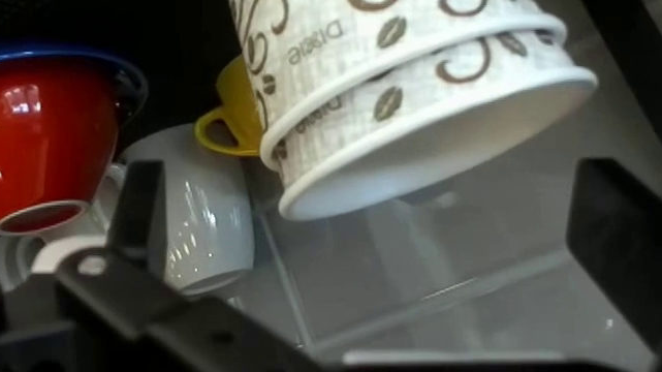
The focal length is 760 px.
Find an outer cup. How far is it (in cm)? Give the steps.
Position in the image: (406, 130)
Edges: (284, 183), (569, 58)
Span in the image = sqrt((569 - 284)**2 + (183 - 58)**2) = 311 px
Actual span ~ 7.3 cm
Distance = focal length * actual span / span in the image = 760 * 7.3 / 311 = 17.8 cm
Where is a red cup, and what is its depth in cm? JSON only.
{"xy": [16, 125], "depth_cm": 31.9}
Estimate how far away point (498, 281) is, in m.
0.45
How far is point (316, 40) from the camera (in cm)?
18.2
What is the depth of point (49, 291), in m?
0.12
